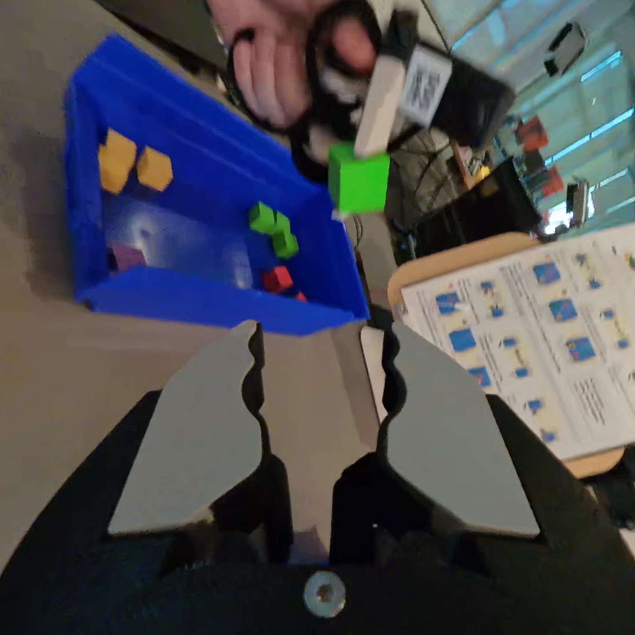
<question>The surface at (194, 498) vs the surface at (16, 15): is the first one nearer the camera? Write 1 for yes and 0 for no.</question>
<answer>1</answer>
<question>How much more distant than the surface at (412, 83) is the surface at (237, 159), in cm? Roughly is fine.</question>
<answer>16 centimeters</answer>
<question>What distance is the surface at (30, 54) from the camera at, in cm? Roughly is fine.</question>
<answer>37 centimeters</answer>
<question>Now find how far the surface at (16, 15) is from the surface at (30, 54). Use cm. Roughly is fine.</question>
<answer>4 centimeters</answer>
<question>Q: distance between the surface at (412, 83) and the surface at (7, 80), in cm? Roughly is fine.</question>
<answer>35 centimeters</answer>
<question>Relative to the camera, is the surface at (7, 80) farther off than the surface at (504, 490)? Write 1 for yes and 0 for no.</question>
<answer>1</answer>
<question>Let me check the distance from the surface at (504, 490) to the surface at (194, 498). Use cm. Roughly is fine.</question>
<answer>6 centimeters</answer>
